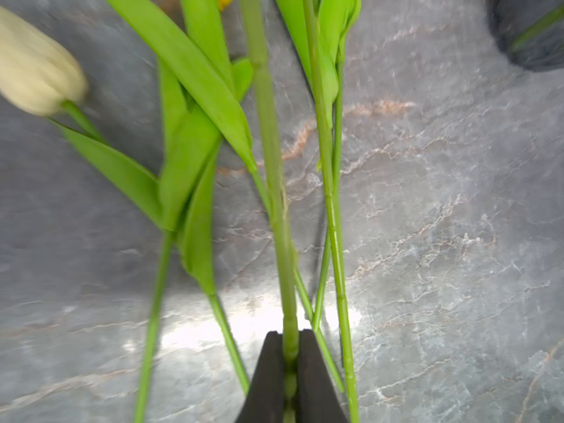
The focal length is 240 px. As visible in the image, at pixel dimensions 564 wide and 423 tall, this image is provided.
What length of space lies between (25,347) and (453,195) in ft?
1.00

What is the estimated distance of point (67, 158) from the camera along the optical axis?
0.14 metres

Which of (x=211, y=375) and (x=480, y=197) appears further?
(x=480, y=197)

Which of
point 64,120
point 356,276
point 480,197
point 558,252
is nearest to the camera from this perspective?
point 64,120

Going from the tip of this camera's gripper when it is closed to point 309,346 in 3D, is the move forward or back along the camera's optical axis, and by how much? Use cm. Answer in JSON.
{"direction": "back", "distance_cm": 2.3}

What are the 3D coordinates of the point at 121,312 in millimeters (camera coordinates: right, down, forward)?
(-96, 57, 144)

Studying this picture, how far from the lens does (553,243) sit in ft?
0.74

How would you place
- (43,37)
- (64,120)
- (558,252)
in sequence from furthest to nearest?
1. (558,252)
2. (64,120)
3. (43,37)

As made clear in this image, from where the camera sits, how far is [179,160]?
5.12 inches

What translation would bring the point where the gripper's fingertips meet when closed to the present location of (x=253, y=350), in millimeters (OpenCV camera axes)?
(-20, 39, 66)

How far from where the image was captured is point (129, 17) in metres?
0.12

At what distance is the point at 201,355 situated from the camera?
0.507 ft

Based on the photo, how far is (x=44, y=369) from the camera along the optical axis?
136 mm

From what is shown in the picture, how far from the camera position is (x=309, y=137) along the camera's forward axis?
0.17 metres

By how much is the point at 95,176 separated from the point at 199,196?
62mm

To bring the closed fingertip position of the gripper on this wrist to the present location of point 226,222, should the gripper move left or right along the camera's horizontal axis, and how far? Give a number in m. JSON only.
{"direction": "left", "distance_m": 0.037}

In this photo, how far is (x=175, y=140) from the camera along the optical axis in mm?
130

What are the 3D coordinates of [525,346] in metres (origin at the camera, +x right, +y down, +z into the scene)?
(0.228, 0.118, 0.220)

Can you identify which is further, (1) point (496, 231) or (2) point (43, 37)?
(1) point (496, 231)

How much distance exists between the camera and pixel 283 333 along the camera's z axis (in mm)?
87

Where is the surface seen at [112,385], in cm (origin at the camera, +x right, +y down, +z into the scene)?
(-10.1, 9.7, 14.4)

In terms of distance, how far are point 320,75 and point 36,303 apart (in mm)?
210

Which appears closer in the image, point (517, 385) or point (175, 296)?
point (175, 296)

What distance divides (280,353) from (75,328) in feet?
0.44

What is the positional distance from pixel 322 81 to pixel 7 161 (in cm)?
18.5

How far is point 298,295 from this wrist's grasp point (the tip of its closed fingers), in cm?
7.4

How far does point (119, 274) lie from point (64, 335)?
4.2 centimetres
